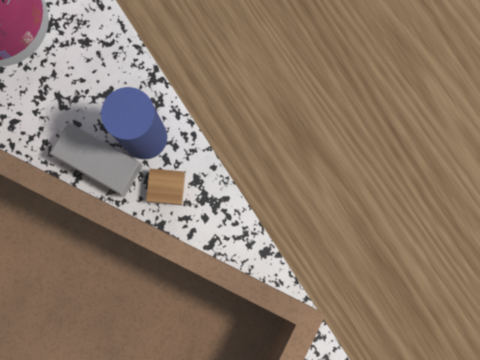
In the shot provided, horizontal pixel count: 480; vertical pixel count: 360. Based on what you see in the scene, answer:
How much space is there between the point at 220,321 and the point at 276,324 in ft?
0.120

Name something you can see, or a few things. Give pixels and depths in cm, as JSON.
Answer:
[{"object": "block", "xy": [166, 187], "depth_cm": 47.8}]

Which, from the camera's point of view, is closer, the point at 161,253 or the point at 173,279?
the point at 161,253

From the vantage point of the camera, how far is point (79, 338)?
1.563ft

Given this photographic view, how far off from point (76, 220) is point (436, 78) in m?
0.926

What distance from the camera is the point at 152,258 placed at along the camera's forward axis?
0.482 meters

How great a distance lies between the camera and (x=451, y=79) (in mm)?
1267

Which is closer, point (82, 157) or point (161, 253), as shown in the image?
point (161, 253)

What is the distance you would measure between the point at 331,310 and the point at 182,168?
0.787 meters

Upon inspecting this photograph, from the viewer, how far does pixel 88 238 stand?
48.4 cm

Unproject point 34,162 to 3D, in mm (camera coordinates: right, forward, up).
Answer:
(-139, 492, 12)

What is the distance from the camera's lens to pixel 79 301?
479 millimetres

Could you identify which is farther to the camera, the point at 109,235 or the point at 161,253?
the point at 109,235

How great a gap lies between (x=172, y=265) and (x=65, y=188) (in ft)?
0.330

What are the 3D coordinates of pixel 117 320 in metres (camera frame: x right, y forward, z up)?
(-0.080, 0.478, -0.092)

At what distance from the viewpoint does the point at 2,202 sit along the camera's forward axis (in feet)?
1.594

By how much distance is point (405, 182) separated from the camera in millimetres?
1246

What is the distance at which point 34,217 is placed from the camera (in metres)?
0.485
